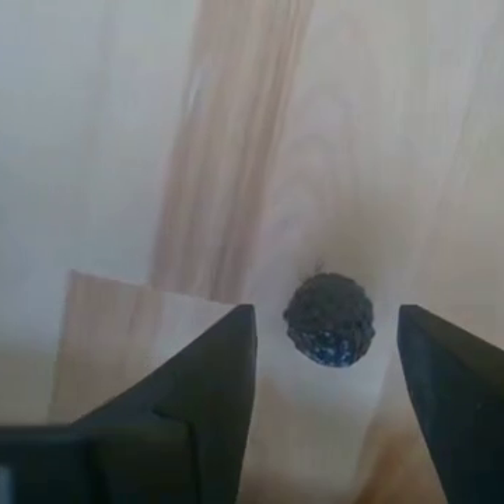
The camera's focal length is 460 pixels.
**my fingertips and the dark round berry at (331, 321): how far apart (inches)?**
0.1 in

